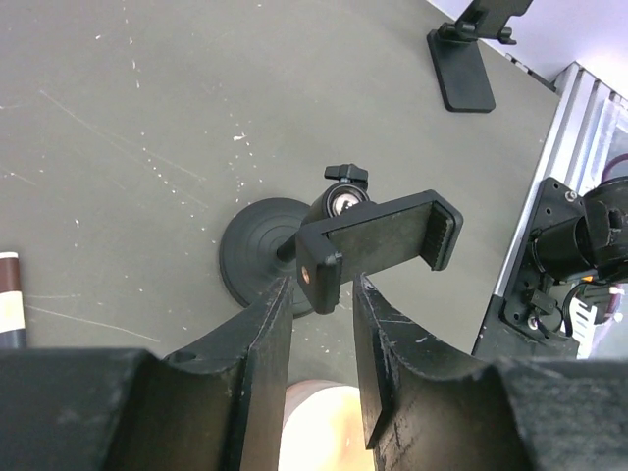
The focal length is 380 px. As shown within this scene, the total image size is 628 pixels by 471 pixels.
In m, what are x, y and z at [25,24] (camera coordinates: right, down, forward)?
(-0.270, -0.195, 0.349)

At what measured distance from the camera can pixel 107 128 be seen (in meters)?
0.344

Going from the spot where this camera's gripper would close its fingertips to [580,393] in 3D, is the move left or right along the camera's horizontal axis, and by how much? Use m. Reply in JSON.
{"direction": "right", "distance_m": 0.021}

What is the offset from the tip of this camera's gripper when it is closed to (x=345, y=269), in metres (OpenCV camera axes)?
(0.011, -0.005, 0.020)

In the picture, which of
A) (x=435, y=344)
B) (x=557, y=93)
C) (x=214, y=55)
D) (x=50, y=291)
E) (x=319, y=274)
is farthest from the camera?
(x=557, y=93)

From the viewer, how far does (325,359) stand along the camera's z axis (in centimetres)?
34.2

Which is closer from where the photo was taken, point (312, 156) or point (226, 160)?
point (226, 160)

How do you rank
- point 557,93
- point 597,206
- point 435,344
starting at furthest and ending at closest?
point 557,93, point 597,206, point 435,344

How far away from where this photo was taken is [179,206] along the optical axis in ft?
1.123

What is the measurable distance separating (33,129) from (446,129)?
42.0 centimetres

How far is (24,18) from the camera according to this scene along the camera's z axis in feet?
1.148

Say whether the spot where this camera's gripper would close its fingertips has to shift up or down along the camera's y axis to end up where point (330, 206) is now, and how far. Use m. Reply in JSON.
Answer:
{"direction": "up", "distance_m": 0.034}

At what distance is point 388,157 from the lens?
0.420 meters

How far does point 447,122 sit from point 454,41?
116mm

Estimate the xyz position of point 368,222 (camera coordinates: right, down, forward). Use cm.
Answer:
(2.1, -0.6, 16.0)

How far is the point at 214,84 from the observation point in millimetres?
385

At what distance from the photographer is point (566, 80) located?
1.791ft

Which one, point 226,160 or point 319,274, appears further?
point 226,160

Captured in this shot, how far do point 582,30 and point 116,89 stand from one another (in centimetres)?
59.0

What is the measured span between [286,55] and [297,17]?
0.191 ft

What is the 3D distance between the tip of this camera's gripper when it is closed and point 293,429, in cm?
13.4

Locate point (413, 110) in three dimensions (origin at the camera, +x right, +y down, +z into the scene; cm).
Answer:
(11.1, -14.8, 44.8)

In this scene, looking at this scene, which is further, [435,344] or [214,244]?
[214,244]

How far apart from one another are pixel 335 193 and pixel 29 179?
277 mm

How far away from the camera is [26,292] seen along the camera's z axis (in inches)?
11.51

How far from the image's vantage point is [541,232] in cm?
42.5

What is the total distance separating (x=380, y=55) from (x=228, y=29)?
0.178 meters
